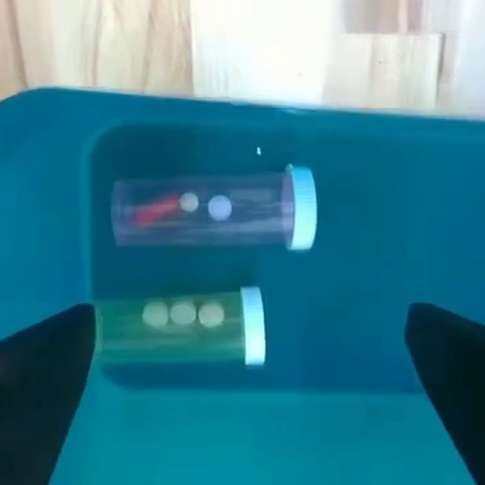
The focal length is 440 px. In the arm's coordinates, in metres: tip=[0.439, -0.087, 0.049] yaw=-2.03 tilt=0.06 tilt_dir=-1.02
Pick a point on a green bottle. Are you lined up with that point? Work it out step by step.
Green bottle: pixel (196, 328)
Spot straight below the gripper: (234, 250)
Offset right in the image: about -0.014 m
Offset up in the image: about -0.023 m
Image right, in the arm's axes = (cos(yaw), sin(yaw)) = (cos(-2.03), sin(-2.03)) = (-0.443, -0.896)
Image up, in the arm's axes = (-sin(yaw), cos(yaw)) = (0.896, -0.443)
Move = offset right * image right + offset up * image up = -0.014 * (-0.443, -0.896) + (-0.023) * (0.896, -0.443) = (-0.014, 0.023) m
New position = tip + move = (0.439, -0.087) + (-0.014, 0.023) = (0.425, -0.064) m
Distance to move = sqrt((-0.014)^2 + 0.023^2) = 0.027 m
Lined up (within 0.02 m)? 0.027 >= 0.02, so no
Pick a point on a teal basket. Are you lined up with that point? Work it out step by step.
Teal basket: pixel (456, 196)
Spot straight below the gripper: (234, 250)
Offset right in the image: about 0.081 m
Offset up in the image: about 0.020 m
Image right, in the arm's axes = (cos(yaw), sin(yaw)) = (cos(-2.03), sin(-2.03)) = (-0.443, -0.896)
Image up, in the arm's axes = (-sin(yaw), cos(yaw)) = (0.896, -0.443)
Move = offset right * image right + offset up * image up = 0.081 * (-0.443, -0.896) + 0.020 * (0.896, -0.443) = (-0.018, -0.081) m
New position = tip + move = (0.439, -0.087) + (-0.018, -0.081) = (0.421, -0.168) m
Distance to move = sqrt((-0.018)^2 + (-0.081)^2) = 0.083 m
Lined up (within 0.02 m)? 0.083 >= 0.02, so no
